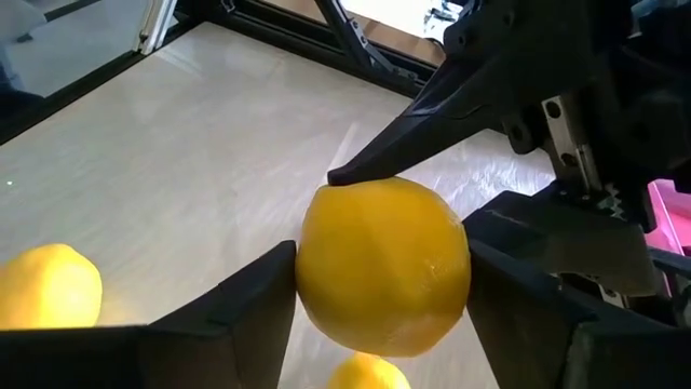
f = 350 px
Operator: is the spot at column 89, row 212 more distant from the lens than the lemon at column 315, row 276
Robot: Yep
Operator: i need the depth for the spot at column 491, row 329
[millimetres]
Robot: The spot at column 491, row 329 lies at roughly 86 millimetres from the camera.
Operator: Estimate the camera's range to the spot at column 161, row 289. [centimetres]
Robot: The camera sees the spot at column 161, row 289 at a depth of 23.7 centimetres.
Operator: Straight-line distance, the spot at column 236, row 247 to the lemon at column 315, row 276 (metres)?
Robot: The lemon at column 315, row 276 lies at a distance from the spot at column 236, row 247 of about 0.194 metres.
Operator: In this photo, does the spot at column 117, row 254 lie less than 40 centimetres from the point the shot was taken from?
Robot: Yep
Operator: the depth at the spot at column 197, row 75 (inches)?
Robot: From where the picture was taken, the spot at column 197, row 75 is about 15.5 inches away.
